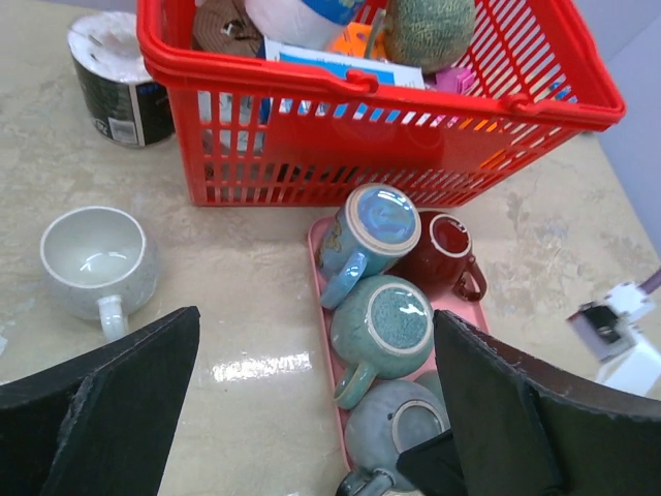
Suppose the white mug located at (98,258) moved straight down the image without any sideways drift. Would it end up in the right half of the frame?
no

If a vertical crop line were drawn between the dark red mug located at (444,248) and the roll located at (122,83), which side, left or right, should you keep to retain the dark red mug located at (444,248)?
right

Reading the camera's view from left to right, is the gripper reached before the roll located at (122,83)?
no

